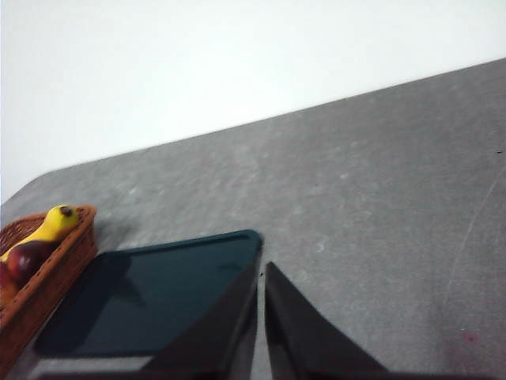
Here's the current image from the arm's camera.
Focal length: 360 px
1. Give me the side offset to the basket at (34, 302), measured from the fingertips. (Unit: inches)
left 10.9
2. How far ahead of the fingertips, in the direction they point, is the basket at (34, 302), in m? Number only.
0.255
